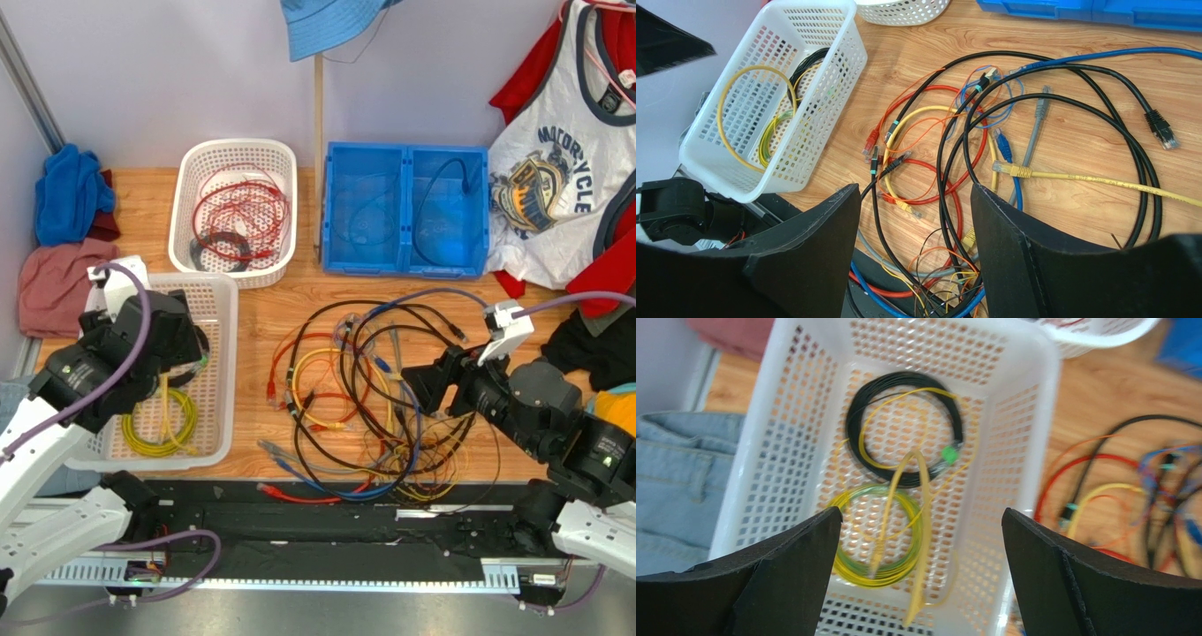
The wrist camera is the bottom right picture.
Relative to my fingertips, how far to the side is the yellow-green coil at (878,573)?
Options: 5.2 cm to the right | 5.2 cm to the left
5.2 cm to the left
remaining TCP advance to the yellow-green coil at (878,573)?
Options: 5.0 cm | 1.3 cm | 10.0 cm | 2.5 cm
5.0 cm
Left or right: where is the black coil at (902,378) relative to the jaws?
Options: left | right
left
Along the gripper's forward direction, how far do the fingertips have left to the white basket at (1028,417)?
Options: 14.4 cm | 27.4 cm
14.4 cm
Is the white basket at (1028,417) found on the right side of the jaws from the camera's view?
Options: Yes | No
Yes
In gripper-forward terms, how far away is the black coil at (902,378) from the tips?
Options: 48.6 cm | 23.8 cm | 11.6 cm | 99.2 cm
23.8 cm
